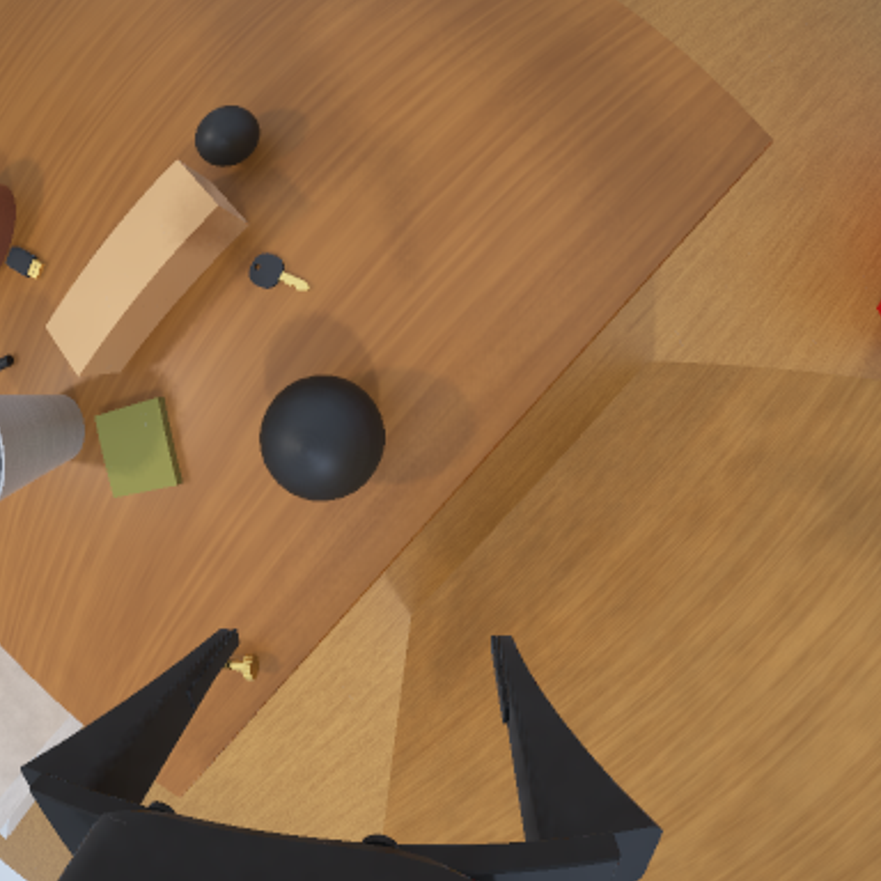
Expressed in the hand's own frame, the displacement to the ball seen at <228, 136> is 9.5 cm left, 22.3 cm up and 11.6 cm forward.
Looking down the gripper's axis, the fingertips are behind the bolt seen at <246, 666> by 14.7 cm.
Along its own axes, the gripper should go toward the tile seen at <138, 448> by 17.6 cm left and 4.2 cm up.
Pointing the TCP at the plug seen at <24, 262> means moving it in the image up.
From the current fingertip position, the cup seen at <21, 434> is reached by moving 22.5 cm left, 6.3 cm up and 8.7 cm forward.
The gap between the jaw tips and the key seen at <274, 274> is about 22.0 cm.
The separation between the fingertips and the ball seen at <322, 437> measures 10.9 cm.
